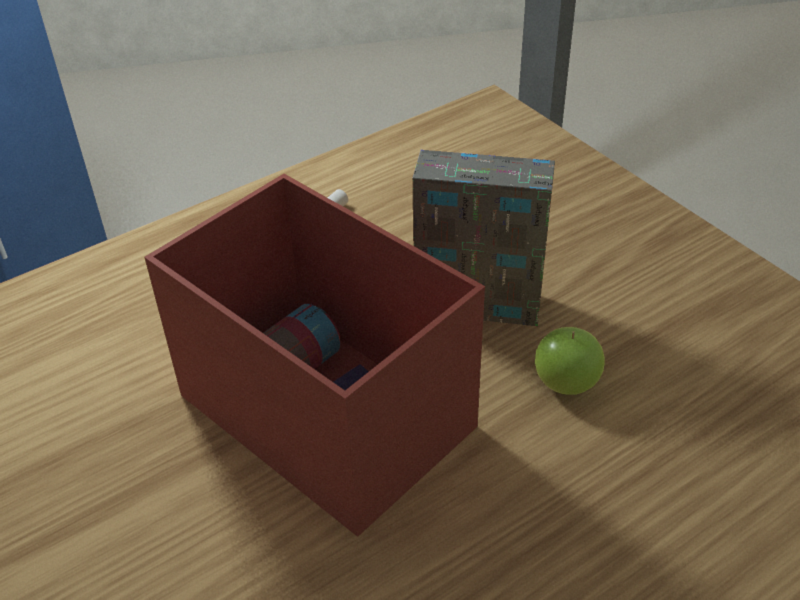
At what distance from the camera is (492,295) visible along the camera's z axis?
3.989 ft

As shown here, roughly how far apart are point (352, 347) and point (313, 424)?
0.923 ft

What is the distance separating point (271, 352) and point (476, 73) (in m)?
2.64

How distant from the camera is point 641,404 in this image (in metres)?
1.14

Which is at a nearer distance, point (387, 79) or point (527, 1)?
point (527, 1)

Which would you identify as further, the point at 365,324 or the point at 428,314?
the point at 365,324

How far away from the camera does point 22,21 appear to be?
1832 millimetres

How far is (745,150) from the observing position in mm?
3006

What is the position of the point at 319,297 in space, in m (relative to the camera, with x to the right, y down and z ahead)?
(-0.101, -0.003, 1.206)

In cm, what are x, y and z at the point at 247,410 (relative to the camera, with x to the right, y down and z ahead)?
(-16.5, 12.0, 104.2)

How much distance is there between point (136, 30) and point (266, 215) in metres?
2.54

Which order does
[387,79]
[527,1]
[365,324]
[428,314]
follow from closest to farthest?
1. [428,314]
2. [365,324]
3. [527,1]
4. [387,79]

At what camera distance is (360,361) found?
1196 mm

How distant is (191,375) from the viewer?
1.10 meters

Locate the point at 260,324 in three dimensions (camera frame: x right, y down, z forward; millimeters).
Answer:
(-175, 31, 1209)

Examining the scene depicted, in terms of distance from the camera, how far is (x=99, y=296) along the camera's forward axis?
1.30 metres

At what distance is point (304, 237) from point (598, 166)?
22.07 inches

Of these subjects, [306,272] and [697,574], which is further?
[306,272]

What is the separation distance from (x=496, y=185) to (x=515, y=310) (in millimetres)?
195

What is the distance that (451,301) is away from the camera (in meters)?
1.01

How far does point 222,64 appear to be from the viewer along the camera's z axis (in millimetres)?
3476

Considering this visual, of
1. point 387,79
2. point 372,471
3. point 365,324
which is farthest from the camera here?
point 387,79

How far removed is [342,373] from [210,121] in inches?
86.63
